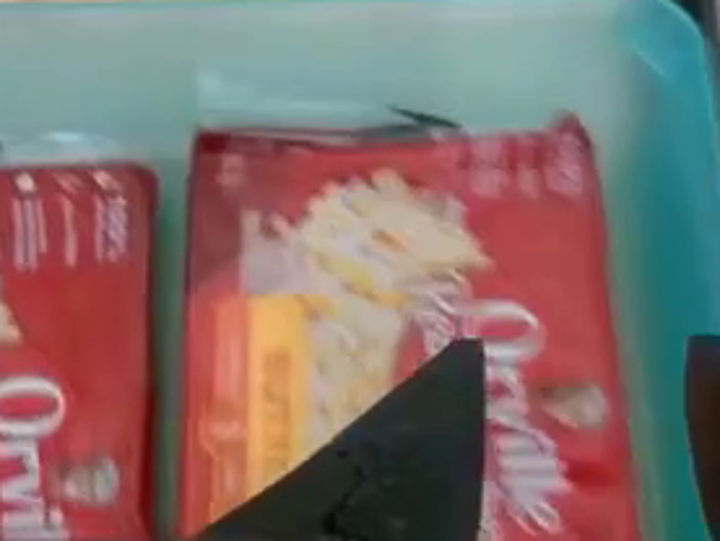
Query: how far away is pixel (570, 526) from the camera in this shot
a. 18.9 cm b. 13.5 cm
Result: a.
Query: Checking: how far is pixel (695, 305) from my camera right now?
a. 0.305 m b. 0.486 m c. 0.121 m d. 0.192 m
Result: d.
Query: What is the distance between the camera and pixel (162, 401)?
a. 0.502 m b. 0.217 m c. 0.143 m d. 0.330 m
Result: b.
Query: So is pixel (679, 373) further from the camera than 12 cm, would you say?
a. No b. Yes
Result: b.
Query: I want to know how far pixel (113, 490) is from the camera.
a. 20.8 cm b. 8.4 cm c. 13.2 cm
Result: a.
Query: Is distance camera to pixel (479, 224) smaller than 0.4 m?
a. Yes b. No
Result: a.
